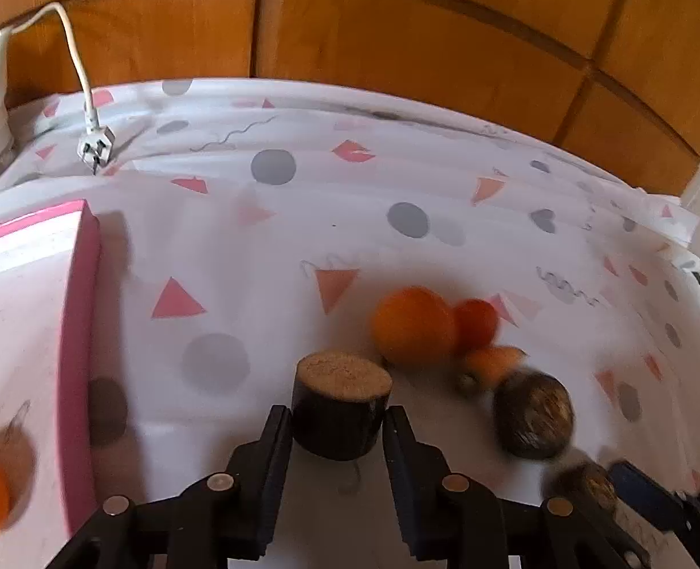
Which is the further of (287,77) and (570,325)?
(287,77)

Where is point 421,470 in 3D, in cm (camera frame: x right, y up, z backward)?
(1.9, -4.7, -8.0)

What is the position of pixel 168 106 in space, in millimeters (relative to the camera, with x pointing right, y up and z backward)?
(-173, 181, -281)

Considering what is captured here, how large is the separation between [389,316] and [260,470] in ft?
0.281

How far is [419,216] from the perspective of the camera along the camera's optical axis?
241 millimetres

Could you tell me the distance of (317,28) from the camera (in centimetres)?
28.4

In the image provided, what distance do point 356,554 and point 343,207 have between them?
0.196 m

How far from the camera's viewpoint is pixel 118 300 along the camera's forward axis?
0.143 meters

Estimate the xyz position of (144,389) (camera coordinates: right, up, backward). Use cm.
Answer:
(-8.4, -4.1, -12.0)

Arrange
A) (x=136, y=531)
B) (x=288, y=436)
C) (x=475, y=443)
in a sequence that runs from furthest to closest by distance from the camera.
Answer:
(x=475, y=443) → (x=288, y=436) → (x=136, y=531)

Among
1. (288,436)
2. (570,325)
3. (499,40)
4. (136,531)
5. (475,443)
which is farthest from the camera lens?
(499,40)

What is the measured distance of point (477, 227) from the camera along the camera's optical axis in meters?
0.251

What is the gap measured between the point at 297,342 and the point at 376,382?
0.053 m

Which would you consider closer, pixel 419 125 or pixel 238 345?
pixel 238 345

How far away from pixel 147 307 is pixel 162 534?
0.113 metres

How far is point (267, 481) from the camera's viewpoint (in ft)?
0.248

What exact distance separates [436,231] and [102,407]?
219 mm

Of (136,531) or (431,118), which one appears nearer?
(136,531)

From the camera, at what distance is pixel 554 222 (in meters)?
0.280

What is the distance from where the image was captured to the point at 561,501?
62 mm

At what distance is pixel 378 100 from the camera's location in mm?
334

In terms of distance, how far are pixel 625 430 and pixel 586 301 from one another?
10.7 cm

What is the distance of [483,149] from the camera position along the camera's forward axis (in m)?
0.339
